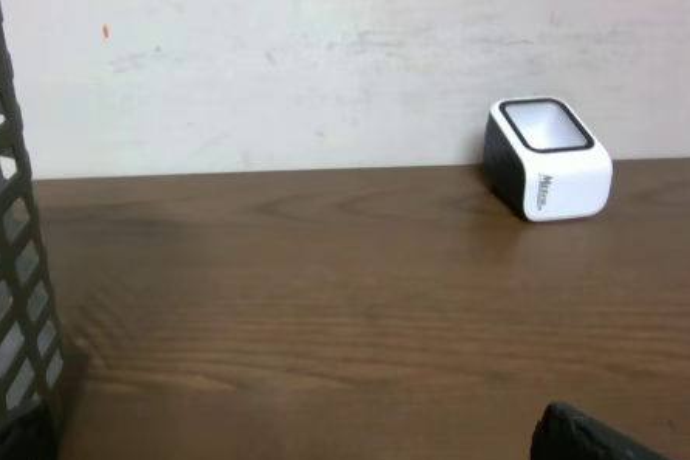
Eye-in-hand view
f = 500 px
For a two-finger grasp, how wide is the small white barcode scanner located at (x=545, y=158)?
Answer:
0.12 m
